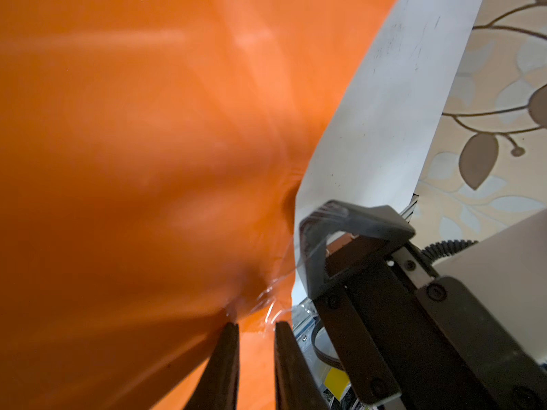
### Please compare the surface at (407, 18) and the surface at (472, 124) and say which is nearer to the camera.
the surface at (407, 18)

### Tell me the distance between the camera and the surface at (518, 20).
roughly 40.1 centimeters

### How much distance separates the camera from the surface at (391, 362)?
roughly 11.3 centimeters

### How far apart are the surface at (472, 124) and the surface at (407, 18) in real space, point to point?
roughly 35.7 centimeters

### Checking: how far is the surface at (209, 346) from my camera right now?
roughly 12.6 centimeters

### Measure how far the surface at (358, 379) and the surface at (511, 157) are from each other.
roughly 56.0 centimeters

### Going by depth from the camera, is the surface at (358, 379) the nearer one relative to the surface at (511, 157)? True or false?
true

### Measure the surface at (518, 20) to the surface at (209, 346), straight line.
roughly 62.6 centimeters

